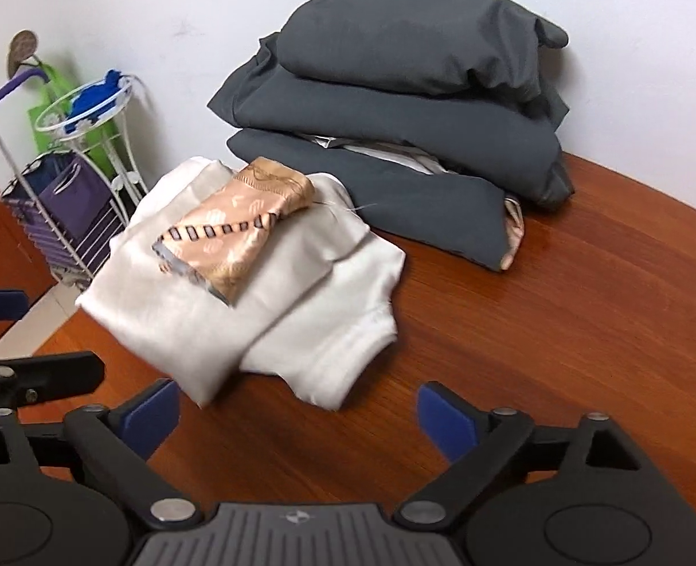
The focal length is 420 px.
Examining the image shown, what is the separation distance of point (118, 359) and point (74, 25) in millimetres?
1310

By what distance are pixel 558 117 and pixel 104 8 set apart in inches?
47.20

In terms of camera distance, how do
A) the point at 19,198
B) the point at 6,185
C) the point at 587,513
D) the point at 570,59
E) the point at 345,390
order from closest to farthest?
1. the point at 587,513
2. the point at 345,390
3. the point at 570,59
4. the point at 19,198
5. the point at 6,185

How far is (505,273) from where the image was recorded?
0.404 m

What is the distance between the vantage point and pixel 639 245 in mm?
407

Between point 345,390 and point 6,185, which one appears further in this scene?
point 6,185

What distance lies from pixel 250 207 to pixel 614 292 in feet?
1.197

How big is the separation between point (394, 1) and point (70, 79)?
59.87 inches

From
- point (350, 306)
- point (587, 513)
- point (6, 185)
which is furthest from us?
point (6, 185)

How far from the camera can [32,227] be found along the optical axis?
1239 millimetres

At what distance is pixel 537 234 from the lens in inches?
17.10

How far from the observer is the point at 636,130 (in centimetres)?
43.4

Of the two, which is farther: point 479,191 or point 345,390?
point 479,191

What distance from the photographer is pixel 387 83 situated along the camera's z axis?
398 mm

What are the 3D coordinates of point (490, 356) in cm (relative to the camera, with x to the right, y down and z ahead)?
(12.3, 6.2, 34.9)

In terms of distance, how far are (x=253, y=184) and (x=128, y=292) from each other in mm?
154

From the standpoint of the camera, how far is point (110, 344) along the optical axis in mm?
399

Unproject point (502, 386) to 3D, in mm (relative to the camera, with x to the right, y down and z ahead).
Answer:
(129, 84, 330)

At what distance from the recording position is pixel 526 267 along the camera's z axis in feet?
1.335

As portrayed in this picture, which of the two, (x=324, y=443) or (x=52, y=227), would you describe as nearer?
(x=324, y=443)

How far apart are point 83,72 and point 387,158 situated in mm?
1417

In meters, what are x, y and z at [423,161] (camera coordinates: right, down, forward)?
(0.083, -0.130, 0.443)

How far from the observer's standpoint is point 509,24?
13.52 inches
